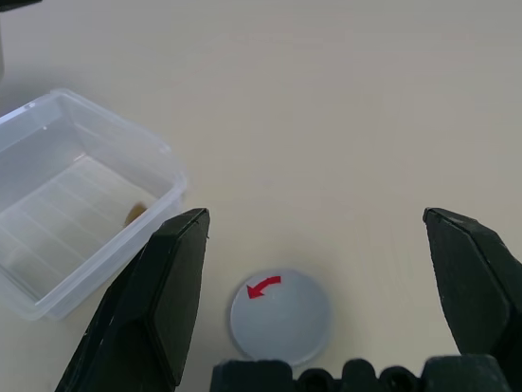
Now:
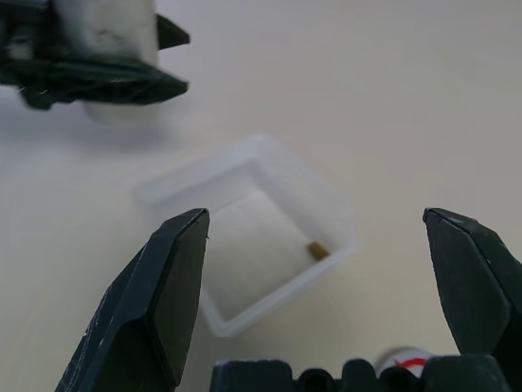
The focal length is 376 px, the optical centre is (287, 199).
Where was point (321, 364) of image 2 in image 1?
hidden
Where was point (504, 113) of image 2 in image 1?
[344, 30]
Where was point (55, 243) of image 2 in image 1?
out of view
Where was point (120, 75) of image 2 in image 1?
out of view
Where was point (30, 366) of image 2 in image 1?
out of view
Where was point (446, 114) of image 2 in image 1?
[289, 40]
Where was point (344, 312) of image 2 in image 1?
hidden
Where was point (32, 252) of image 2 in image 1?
out of view
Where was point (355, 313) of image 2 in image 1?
hidden
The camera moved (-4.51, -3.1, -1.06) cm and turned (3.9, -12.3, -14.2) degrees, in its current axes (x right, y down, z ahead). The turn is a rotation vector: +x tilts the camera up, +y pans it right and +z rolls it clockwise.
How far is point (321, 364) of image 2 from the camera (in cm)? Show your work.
In image 1: hidden, so can't triangulate
Estimated depth ≈ 20.0 cm
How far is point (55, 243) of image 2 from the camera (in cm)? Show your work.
In image 1: out of view, so can't triangulate
Estimated depth ≈ 25.4 cm
